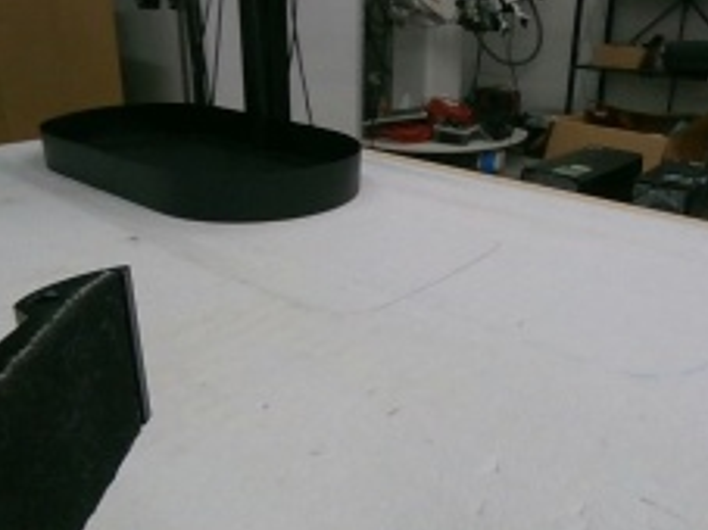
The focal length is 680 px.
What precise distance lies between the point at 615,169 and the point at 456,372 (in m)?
1.623

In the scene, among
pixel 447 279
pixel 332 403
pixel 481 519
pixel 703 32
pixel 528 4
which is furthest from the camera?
pixel 528 4

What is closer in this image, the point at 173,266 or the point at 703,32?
the point at 173,266

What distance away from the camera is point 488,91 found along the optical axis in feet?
10.836

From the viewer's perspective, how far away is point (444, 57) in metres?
3.114

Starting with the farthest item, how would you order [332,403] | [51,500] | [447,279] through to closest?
[447,279] > [332,403] > [51,500]

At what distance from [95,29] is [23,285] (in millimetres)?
1767

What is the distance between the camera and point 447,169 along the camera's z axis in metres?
0.544

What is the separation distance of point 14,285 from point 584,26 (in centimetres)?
335.8

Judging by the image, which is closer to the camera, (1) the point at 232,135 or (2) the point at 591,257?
(2) the point at 591,257

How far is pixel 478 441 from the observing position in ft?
0.720

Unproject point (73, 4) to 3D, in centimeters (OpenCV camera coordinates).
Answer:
(-74.0, -69.0, 183.0)

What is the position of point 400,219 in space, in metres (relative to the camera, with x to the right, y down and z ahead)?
(0.030, -0.028, 0.427)

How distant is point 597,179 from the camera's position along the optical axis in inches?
64.98

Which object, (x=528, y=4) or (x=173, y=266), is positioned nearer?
(x=173, y=266)

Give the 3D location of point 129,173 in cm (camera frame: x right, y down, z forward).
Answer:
(-14.5, -6.0, 44.9)

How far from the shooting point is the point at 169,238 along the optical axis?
1.301ft

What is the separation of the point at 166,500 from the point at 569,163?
1729 millimetres

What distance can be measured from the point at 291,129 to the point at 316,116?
189.9cm

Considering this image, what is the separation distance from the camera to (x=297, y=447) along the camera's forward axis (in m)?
0.218

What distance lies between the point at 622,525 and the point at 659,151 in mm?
2442

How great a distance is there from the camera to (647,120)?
2774mm

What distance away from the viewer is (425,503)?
0.193 metres
